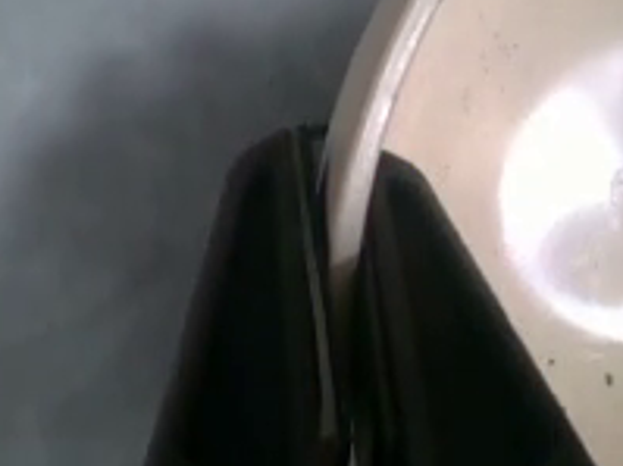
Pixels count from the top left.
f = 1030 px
Q: How far is pixel (23,23) from where the picture was taken?
A: Estimated at 681 millimeters.
Q: Are the camera and pixel (101,226) separated by more than 300 millimeters? Yes or no?
A: yes
Q: Distance, pixel (70,417) to pixel (108,207)?
A: approx 155 millimeters
Q: Quick one: depth of pixel (136,398)?
A: Depth: 735 millimeters.
Q: I'd like the distance from the camera to pixel (108,207).
A: Approximately 711 millimeters.
Q: Range to pixel (70,417)?
A: Close to 730 millimeters.
